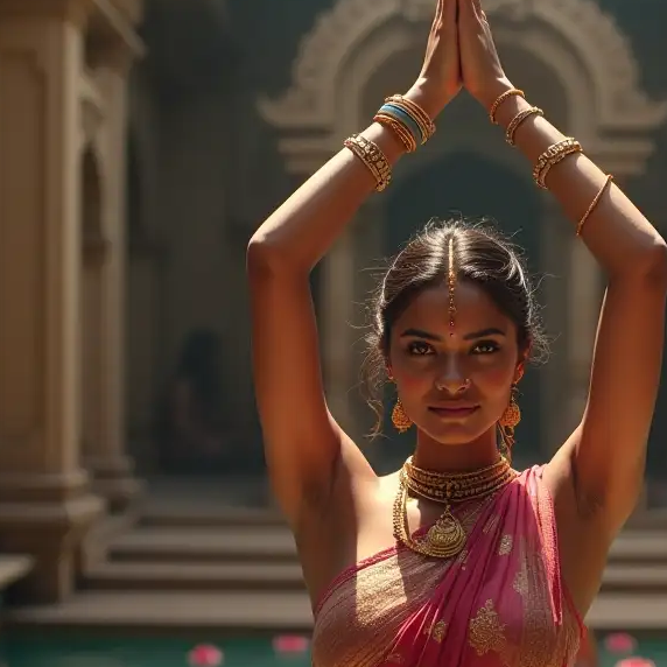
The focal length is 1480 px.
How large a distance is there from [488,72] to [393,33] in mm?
7823

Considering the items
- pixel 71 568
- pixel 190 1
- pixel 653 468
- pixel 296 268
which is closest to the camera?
pixel 296 268

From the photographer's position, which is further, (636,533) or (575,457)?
(636,533)

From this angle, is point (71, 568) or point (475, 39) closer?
point (475, 39)

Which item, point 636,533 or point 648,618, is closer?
point 648,618

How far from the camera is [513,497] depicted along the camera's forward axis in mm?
1967

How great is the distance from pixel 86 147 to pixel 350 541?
773 cm

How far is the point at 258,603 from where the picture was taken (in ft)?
26.6

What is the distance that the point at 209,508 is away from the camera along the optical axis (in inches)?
397

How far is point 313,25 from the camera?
13.4m

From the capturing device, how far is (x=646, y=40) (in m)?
13.0

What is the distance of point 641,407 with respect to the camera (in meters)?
1.95

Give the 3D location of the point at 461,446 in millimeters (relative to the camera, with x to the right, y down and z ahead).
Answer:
(173, 152, 1997)

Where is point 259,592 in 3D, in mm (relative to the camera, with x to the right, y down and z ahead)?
(-424, 1481, 8431)

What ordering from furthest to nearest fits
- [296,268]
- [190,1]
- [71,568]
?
1. [190,1]
2. [71,568]
3. [296,268]

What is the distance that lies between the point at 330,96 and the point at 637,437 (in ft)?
25.6

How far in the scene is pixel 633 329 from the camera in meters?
1.95

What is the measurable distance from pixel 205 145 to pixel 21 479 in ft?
18.8

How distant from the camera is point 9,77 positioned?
856cm

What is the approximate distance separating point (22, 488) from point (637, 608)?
11.3ft

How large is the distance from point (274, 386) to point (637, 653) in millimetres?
5790

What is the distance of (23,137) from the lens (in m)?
8.52

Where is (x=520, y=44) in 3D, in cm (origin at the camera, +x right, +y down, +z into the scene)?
(122, -188, 975)
